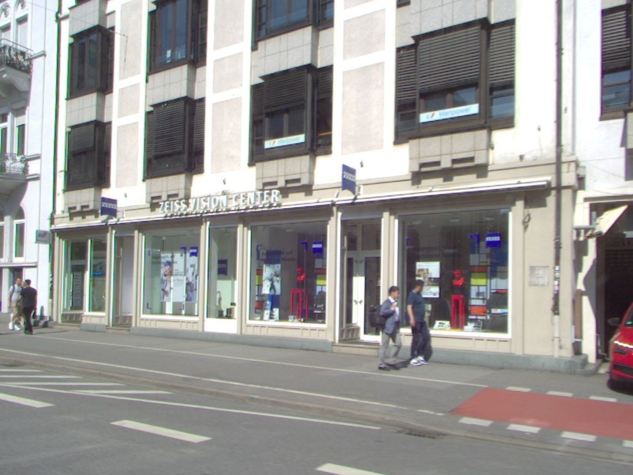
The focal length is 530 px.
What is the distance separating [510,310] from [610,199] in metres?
2.88

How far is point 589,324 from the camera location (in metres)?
11.2

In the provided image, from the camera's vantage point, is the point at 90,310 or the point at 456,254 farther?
the point at 456,254

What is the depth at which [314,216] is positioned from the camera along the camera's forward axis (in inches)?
548

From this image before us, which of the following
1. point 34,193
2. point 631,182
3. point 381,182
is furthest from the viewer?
point 34,193

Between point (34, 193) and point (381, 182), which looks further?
point (34, 193)

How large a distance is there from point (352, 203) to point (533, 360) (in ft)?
17.4

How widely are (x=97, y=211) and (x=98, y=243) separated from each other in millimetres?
2574

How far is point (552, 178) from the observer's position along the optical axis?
10.8 meters

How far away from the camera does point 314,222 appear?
14.0 metres

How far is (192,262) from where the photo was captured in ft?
55.7

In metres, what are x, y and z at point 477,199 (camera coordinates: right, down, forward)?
(3.49, -0.78, 11.59)

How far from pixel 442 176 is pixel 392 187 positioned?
1.24 m

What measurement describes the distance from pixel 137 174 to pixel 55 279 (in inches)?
227

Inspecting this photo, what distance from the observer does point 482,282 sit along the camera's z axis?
12.7 metres

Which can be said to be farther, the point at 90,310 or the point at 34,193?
the point at 34,193

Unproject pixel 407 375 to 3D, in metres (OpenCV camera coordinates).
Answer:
(1.75, 2.54, 9.97)

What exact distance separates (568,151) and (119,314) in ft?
48.2

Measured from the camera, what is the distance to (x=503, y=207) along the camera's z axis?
11.5m

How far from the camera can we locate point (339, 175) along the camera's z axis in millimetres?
13678

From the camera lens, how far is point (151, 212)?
57.0ft

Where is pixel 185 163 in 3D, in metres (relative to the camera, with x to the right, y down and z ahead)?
(-4.07, -2.20, 16.64)

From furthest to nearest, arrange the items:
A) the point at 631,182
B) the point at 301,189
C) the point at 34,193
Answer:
the point at 34,193 → the point at 301,189 → the point at 631,182
